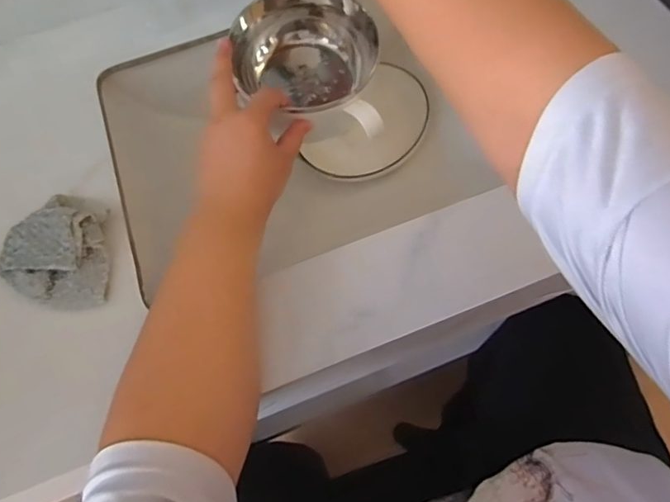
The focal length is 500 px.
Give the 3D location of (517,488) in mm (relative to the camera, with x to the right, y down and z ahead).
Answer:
(115, 148, 336)

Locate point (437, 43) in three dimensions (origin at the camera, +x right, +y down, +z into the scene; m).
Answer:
(0.070, -0.144, 0.330)

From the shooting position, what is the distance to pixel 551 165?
284mm

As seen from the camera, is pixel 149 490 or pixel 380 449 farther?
pixel 380 449

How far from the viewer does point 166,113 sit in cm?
58.9

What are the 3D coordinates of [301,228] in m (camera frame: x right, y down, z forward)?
(-0.042, -0.030, 0.601)

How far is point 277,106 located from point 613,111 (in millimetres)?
287

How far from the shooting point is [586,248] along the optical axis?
0.28 metres

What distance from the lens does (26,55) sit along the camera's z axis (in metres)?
0.54

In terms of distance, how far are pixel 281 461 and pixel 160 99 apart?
562 millimetres

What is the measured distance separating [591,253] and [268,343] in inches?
9.75

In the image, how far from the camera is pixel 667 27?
530 millimetres

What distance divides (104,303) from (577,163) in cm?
38.4

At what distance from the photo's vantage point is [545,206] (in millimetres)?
296

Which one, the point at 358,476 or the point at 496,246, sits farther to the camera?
the point at 358,476

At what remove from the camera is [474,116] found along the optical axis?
33.3 cm

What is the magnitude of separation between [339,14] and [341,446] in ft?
2.84

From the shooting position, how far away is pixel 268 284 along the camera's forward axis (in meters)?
0.42

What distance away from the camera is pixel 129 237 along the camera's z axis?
1.515ft

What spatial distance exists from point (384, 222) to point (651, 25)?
369 millimetres

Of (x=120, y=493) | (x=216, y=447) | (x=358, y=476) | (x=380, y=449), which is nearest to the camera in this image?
(x=120, y=493)

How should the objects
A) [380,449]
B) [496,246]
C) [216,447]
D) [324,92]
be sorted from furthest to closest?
[380,449], [324,92], [496,246], [216,447]

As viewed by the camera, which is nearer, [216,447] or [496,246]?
[216,447]
